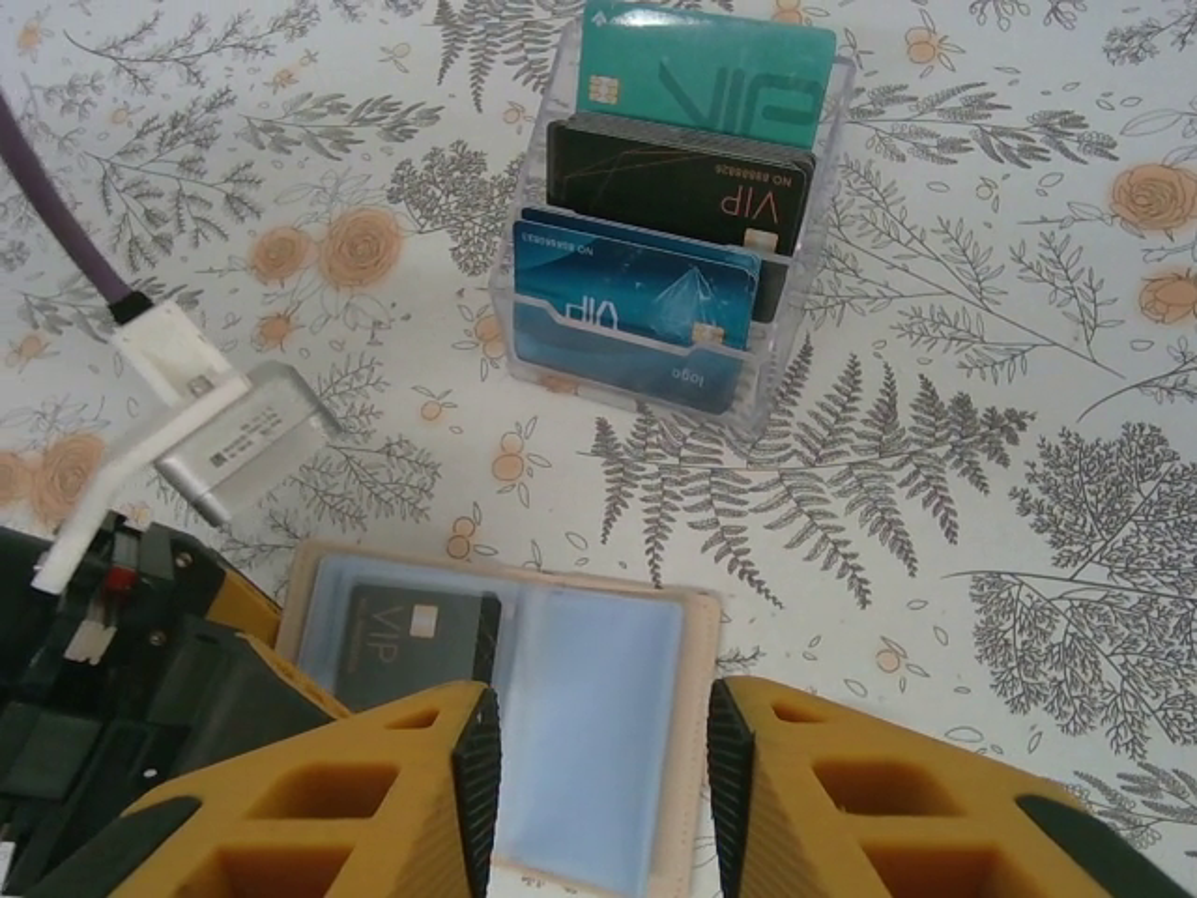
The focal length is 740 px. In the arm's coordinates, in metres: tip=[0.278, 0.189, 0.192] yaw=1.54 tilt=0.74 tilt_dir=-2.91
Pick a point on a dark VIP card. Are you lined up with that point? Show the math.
Dark VIP card: pixel (416, 637)
Going straight down, the gripper lands at: (720, 664)
Gap right in the picture: about -0.113 m
Gap up in the picture: about 0.010 m
Picture right, in the arm's axes = (cos(yaw), sin(yaw)) = (cos(1.54), sin(1.54)) = (0.031, 1.000)
Picture up, in the arm's axes = (-sin(yaw), cos(yaw)) = (-1.000, 0.031)
Move = gap right * picture right + gap up * picture up = -0.113 * (0.031, 1.000) + 0.010 * (-1.000, 0.031) = (-0.014, -0.113) m
Target = tip + move = (0.278, 0.189) + (-0.014, -0.113) = (0.264, 0.076) m
Distance to move = sqrt((-0.014)^2 + (-0.113)^2) = 0.114 m
Lined up (within 0.02 m)? 0.114 >= 0.02, so no
